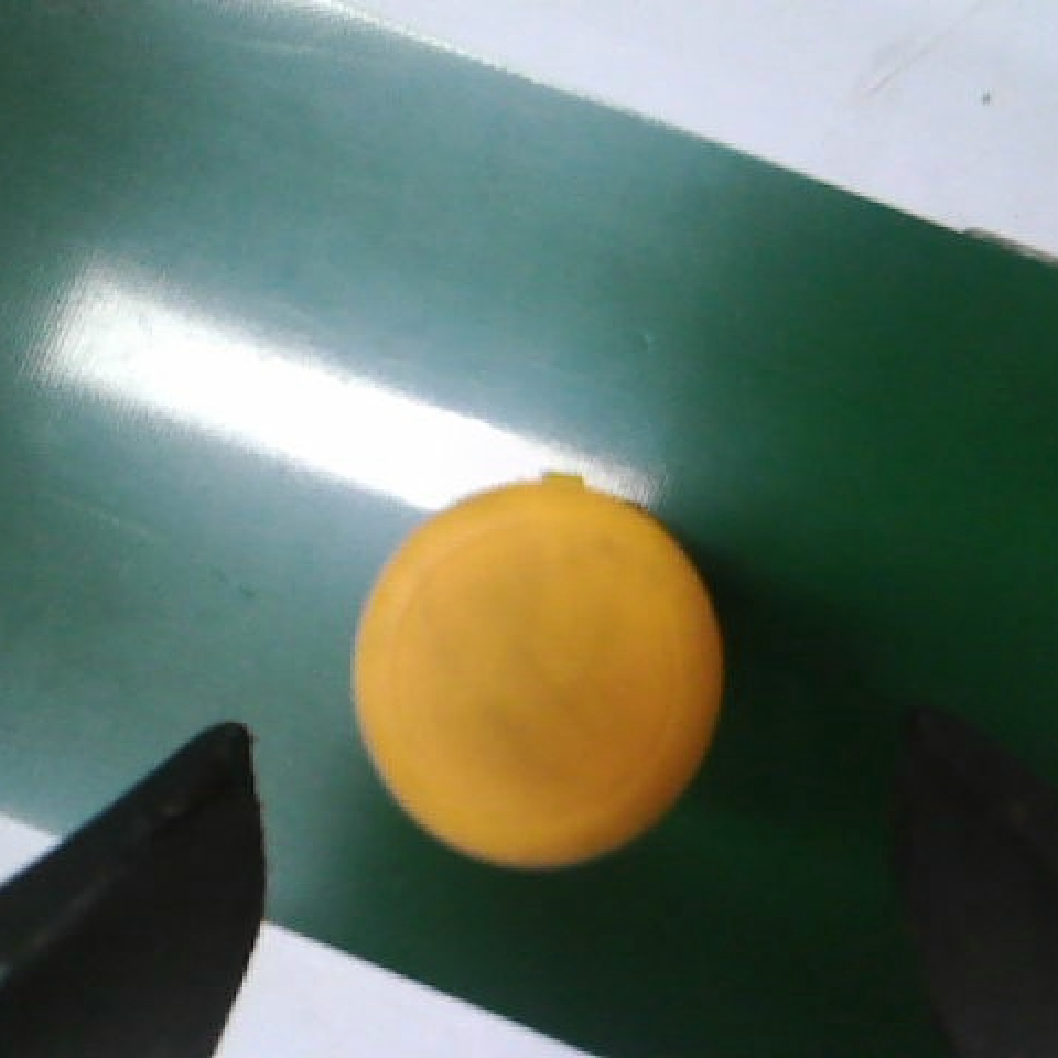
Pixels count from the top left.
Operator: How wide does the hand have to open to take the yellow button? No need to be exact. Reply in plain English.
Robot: 5 centimetres, roughly.
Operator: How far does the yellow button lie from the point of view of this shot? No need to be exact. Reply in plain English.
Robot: I'd estimate 13 centimetres.
